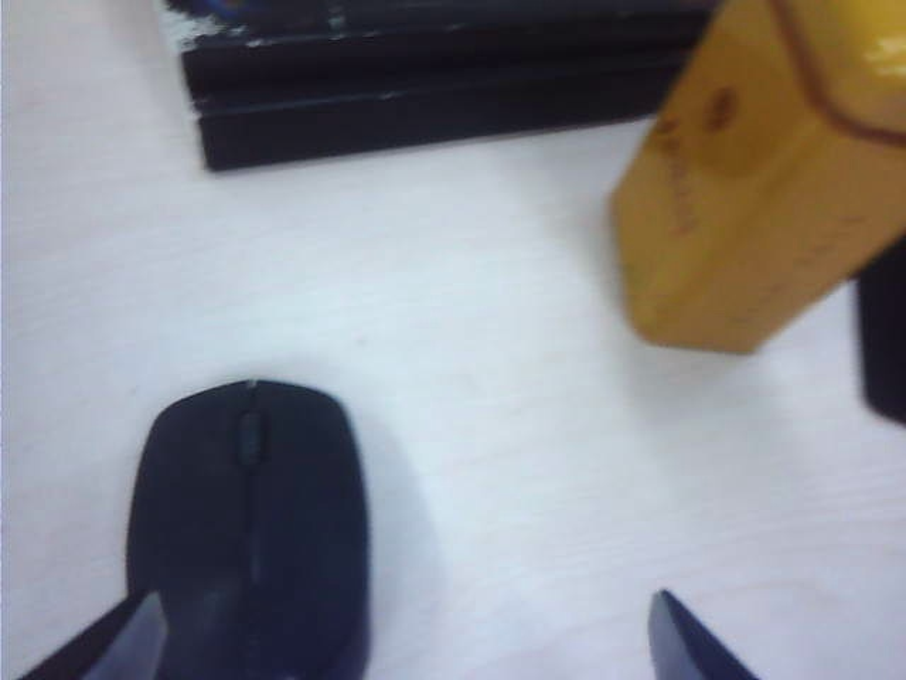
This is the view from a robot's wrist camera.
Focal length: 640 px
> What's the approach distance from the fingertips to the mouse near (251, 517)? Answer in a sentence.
Along where the gripper points, the separation between its tips and the mouse near (251, 517) is 2.2 in.
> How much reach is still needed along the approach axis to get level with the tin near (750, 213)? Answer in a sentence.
Along the tool axis, the tin near (750, 213) sits beyond the tool tip by 4.9 in.
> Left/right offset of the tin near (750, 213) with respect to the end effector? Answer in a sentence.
Centering the tool tip on the tin near (750, 213) calls for a sideways translation of 3.7 in to the right.
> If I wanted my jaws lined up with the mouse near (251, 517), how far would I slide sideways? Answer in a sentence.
The lateral offset of the mouse near (251, 517) from the gripper fingertips is 1.8 in to the left.
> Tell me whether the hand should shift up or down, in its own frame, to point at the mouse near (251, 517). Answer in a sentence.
In the end effector's frame, pointing straight at the mouse near (251, 517) requires the gripper to move down.
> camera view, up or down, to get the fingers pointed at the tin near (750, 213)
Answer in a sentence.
For pointing at the tin near (750, 213), the required shift in the wrist image is up.
